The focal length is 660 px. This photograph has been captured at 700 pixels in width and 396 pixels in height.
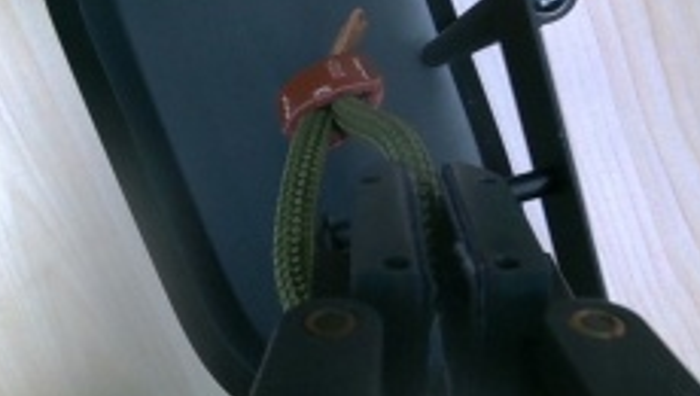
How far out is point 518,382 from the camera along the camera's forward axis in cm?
7.6

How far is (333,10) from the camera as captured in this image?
0.290m

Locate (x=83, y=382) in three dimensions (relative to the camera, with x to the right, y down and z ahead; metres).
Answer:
(-0.127, 0.088, 0.322)

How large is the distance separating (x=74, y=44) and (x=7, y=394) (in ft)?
0.560

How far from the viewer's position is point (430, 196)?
98mm

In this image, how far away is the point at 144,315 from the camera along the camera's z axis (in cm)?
31.7

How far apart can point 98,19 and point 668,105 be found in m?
0.258

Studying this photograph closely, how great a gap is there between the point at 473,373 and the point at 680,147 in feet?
0.864

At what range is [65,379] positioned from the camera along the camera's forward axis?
0.322m

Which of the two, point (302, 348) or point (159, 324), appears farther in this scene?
point (159, 324)

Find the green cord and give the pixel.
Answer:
(305, 211)

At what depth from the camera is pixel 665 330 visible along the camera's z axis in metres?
0.313

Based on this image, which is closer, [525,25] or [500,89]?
[525,25]

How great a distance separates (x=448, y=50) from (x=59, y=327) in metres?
0.223

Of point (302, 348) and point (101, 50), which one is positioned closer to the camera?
point (302, 348)

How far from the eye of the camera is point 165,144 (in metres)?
0.302

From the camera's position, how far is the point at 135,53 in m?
0.296

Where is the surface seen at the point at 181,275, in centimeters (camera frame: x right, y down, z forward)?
(-7.8, 3.6, 31.1)
